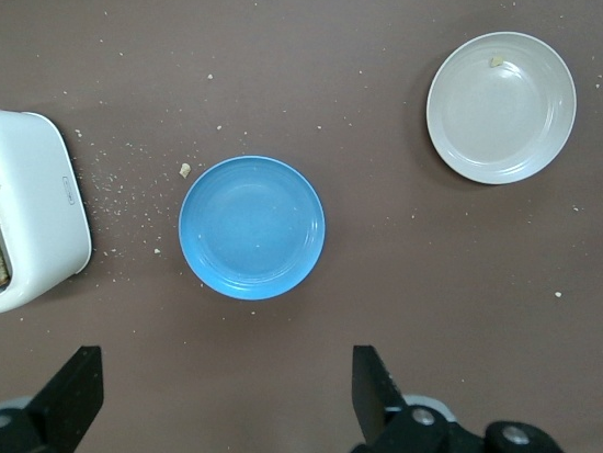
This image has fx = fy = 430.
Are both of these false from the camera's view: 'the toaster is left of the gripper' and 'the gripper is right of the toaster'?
No
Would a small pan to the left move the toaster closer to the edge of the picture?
No
